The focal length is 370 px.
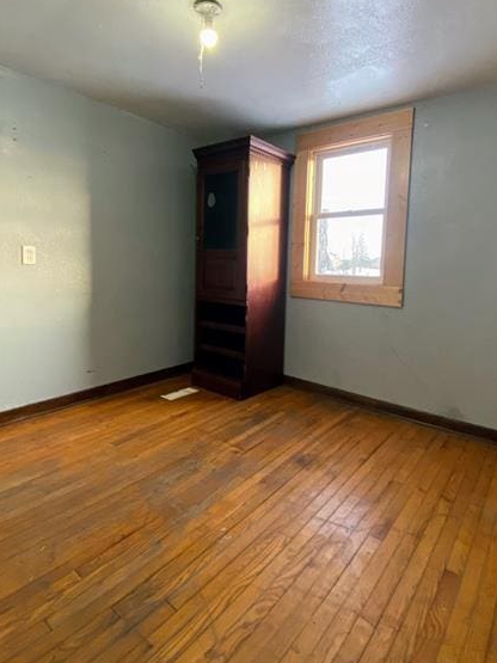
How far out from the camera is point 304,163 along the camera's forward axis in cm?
305

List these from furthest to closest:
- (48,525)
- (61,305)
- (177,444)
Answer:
1. (61,305)
2. (177,444)
3. (48,525)

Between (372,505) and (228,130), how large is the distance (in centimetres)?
315

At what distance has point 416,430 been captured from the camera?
2.58m

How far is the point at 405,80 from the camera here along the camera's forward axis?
6.98 feet

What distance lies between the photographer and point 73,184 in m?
2.70

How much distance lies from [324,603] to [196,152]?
3089 mm

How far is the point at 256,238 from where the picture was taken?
295cm

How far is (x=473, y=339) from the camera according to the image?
242 cm

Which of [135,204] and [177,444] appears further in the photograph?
[135,204]

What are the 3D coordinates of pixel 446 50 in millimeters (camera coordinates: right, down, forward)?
(1081, -1538, 1783)

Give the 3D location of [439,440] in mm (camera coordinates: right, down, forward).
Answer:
(1252, 690, 2445)

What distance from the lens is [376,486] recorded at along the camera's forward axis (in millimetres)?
1961

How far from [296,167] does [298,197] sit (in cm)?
27

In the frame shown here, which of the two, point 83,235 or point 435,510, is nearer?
point 435,510

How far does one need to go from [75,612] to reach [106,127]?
2989mm

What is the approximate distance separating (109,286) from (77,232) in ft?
1.63

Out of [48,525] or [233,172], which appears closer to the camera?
[48,525]

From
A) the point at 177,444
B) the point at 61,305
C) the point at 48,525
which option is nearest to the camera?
the point at 48,525

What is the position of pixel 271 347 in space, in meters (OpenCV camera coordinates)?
(0.22, 0.11, 3.30)

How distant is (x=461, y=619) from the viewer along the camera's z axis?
49.9 inches

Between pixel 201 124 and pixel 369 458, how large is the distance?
2975mm

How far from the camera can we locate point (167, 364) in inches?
143
